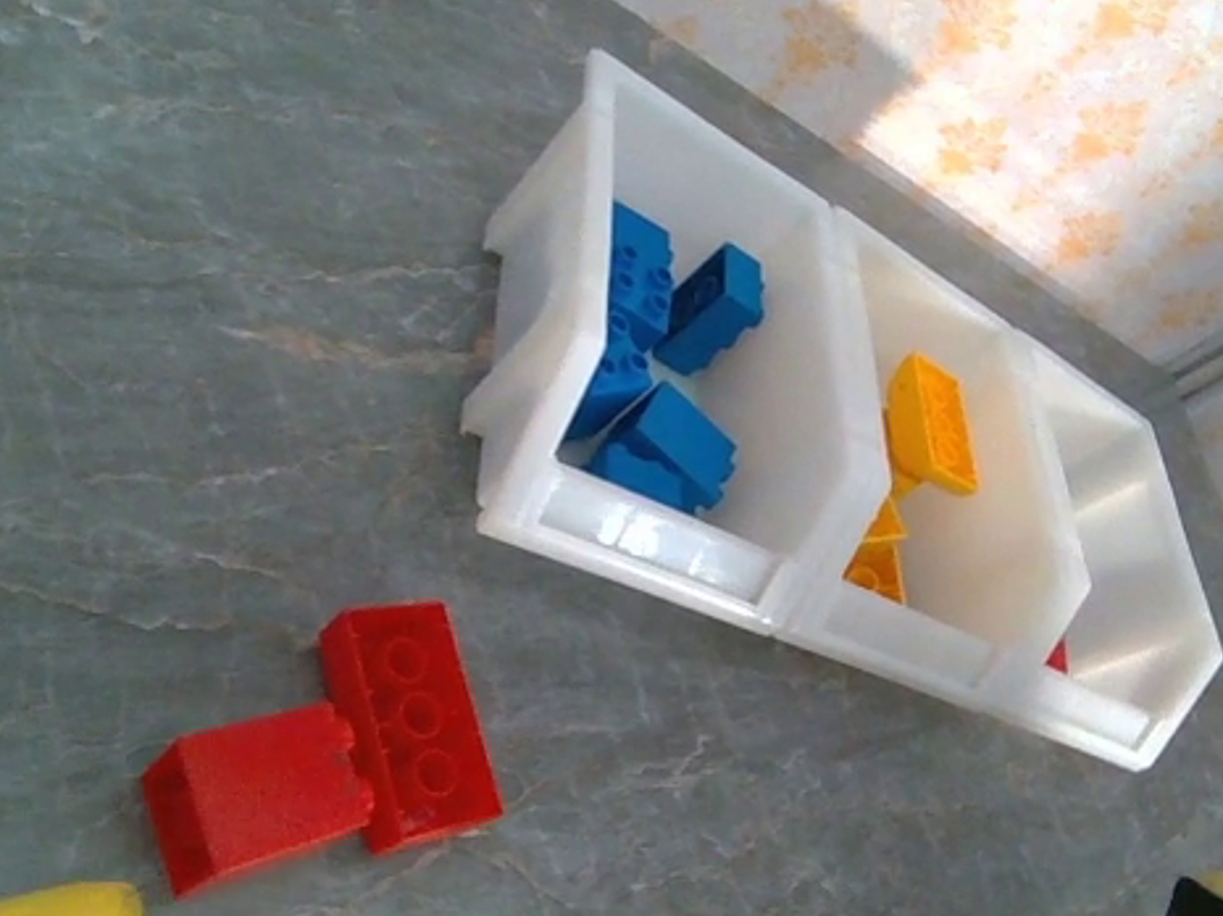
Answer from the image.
> In a camera coordinate system whose z axis points into the scene, would the blue blocky plastic brick at column 721, row 296 sit at a lower z than the red lego at column 256, row 793?
no
> If you spun the picture half a turn, which of the red lego at column 256, row 793 or the blue blocky plastic brick at column 721, row 296 would sit higher in the frame?
the red lego
> Rebuilding this photo as paper cutout layers, should the blue blocky plastic brick at column 721, row 296 be placed in front of the red lego at column 256, row 793?
no
> If a detector's box slid from the red lego at column 256, row 793 onto the blue lego at column 616, row 385 by mistake, did it slide right or left?
right
> With y pointing up, when moving the mouse from the red lego at column 256, row 793 to the blue lego at column 616, row 385, is the vertical offset negative or positive?
positive
> In a horizontally flipped copy of this image, which side of the red lego at column 256, row 793 would the blue lego at column 616, row 385 be on, left or right?
left
